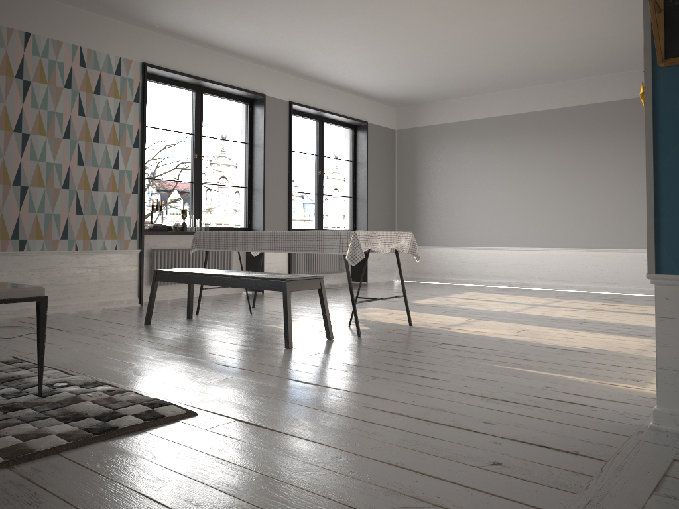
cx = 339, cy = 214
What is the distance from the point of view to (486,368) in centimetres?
329

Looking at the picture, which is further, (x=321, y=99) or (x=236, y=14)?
(x=321, y=99)

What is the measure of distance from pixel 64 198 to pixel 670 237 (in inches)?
205

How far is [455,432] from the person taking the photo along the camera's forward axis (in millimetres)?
2216

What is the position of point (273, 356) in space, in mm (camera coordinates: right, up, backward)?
(-405, -874, -3598)

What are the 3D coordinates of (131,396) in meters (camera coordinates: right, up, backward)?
(-0.92, -0.80, -2.58)

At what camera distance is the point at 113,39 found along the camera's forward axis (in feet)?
20.1

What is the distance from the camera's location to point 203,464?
189cm

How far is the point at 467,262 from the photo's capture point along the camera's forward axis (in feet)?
30.6

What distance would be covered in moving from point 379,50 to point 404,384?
5.04m

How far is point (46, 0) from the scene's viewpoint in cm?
558

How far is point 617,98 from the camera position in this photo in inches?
315

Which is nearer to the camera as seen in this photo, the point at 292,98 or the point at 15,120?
the point at 15,120

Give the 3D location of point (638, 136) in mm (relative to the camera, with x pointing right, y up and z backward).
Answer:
(3996, 1045, -7830)

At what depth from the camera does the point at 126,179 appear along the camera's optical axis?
6195mm

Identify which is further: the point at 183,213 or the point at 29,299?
the point at 183,213

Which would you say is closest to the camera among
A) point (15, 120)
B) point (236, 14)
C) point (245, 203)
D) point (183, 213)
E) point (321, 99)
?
point (15, 120)

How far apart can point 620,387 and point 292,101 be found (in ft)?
20.3

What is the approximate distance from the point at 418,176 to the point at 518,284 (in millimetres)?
2450

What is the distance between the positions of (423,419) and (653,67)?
5.48 ft

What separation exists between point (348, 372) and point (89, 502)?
1745 mm

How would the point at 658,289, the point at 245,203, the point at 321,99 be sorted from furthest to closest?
the point at 321,99
the point at 245,203
the point at 658,289

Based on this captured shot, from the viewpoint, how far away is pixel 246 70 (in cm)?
756
